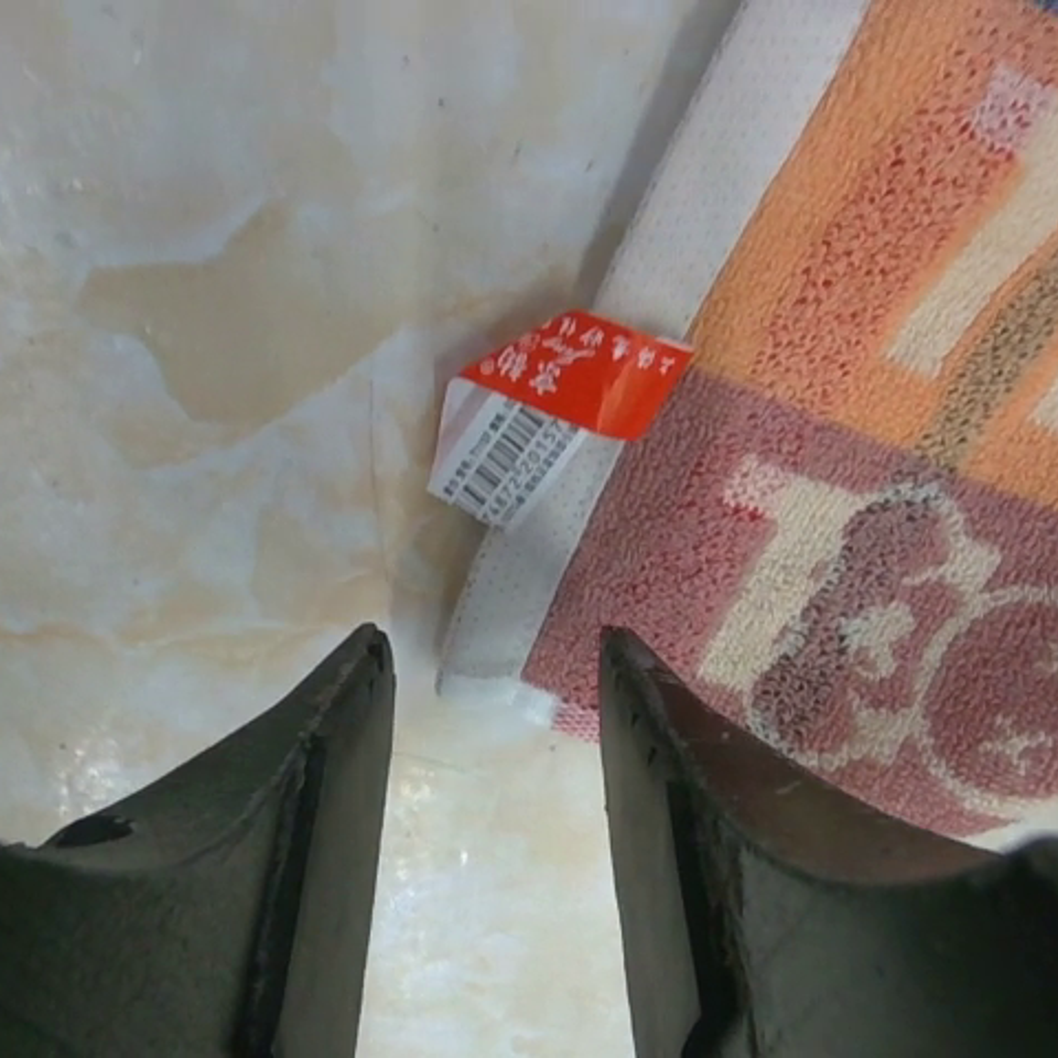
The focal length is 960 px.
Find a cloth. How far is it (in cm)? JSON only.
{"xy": [995, 530], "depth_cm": 16.4}
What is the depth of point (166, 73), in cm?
12.1
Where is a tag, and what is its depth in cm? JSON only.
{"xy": [585, 375], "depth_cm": 13.9}
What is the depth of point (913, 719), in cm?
18.0
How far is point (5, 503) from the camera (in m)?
0.145
